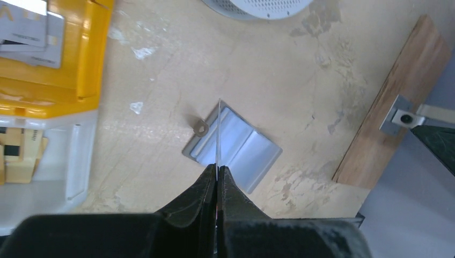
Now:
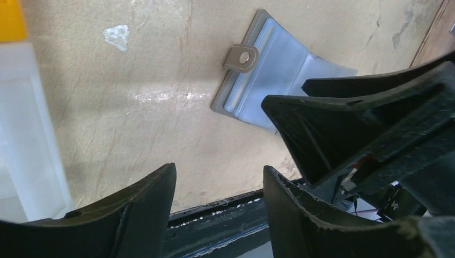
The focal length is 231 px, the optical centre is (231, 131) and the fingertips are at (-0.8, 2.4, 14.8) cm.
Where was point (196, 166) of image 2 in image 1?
[166, 188]
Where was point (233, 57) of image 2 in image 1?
[197, 127]
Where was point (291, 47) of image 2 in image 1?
[239, 126]
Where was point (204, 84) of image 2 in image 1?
[180, 138]
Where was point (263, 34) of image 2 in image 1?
[221, 115]
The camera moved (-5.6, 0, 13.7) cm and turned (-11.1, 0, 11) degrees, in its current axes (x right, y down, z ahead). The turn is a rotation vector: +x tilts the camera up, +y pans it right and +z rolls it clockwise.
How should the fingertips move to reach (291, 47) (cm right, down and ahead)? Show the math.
Match in image 1: (239, 126)
Lens distortion: small
With the camera's turn undone = (239, 126) rotated by (11.1, 0, -11) degrees = (234, 79)
Parallax in x = 234 - 291 = -57 px
Pixels from centre = 234 - 231 = 3 px
Depth = (focal length × move right - pixels from centre × move ahead) / parallax = (231 × (-5.6) - 3 × 13.7) / (-57) = (-1293.6 - 41.1) / (-57) = -1334.7 / (-57) = 23.4 cm
Right of the camera = (x - centre x) × depth / focal length = (291 - 231) × 23.4 / 231 = 6.1 cm
Down from the camera = (y - centre y) × depth / focal length = (47 - 131) × 23.4 / 231 = -8.5 cm
Offset = (right, down, depth) - fingertips = (6.1, -8.5, 23.4) - (-0.8, 2.4, 14.8) = (6.9, -10.9, 8.6) cm
Would the fingertips close on that exact spot? no
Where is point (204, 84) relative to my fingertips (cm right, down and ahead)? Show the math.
Match in image 1: (180, 138)
Lens distortion: small
With the camera's turn undone = (180, 138) rotated by (11.1, 0, -11) degrees = (178, 103)
Parallax in x = 178 - 204 = -26 px
Pixels from centre = 178 - 231 = -53 px
Depth = (focal length × move right - pixels from centre × move ahead) / parallax = (231 × (-5.6) - (-53) × 13.7) / (-26) = (-1293.6 - (-726.1)) / (-26) = -567.5 / (-26) = 21.8 cm
Right of the camera = (x - centre x) × depth / focal length = (204 - 231) × 21.8 / 231 = -2.5 cm
Down from the camera = (y - centre y) × depth / focal length = (84 - 131) × 21.8 / 231 = -4.4 cm
Offset = (right, down, depth) - fingertips = (-2.5, -4.4, 21.8) - (-0.8, 2.4, 14.8) = (-1.7, -6.8, 7.0) cm
Would the fingertips close on that exact spot? no
